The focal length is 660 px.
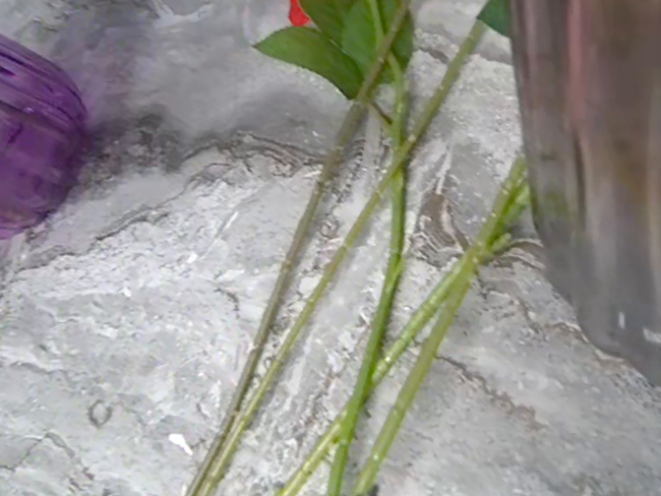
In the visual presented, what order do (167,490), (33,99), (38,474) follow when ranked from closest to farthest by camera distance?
(167,490)
(38,474)
(33,99)

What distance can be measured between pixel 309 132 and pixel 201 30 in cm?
11.1

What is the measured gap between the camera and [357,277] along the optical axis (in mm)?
279

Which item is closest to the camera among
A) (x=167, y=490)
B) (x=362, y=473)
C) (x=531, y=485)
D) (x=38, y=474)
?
(x=531, y=485)

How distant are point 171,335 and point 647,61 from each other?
0.266m

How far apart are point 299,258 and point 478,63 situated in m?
0.113

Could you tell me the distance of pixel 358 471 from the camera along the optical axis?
0.254m

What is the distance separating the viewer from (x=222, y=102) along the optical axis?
349 mm

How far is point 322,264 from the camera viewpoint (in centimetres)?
28.9

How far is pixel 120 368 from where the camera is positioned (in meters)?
0.323

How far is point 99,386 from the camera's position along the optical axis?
0.325 meters

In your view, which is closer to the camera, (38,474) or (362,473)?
(362,473)

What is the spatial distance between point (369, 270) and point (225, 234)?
80 mm

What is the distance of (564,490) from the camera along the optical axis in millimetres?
220

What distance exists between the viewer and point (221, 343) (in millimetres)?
301

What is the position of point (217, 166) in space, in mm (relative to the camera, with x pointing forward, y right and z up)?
(337, -57, 41)

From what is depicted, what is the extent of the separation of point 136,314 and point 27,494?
3.53 inches

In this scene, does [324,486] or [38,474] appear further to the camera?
[38,474]

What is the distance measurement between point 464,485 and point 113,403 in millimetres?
169

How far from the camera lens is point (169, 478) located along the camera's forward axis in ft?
0.960

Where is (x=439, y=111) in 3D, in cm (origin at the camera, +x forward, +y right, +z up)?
(28.5, 4.8, 5.7)

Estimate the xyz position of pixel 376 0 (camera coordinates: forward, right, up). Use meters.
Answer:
(0.300, 0.022, 0.110)

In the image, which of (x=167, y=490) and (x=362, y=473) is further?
(x=167, y=490)
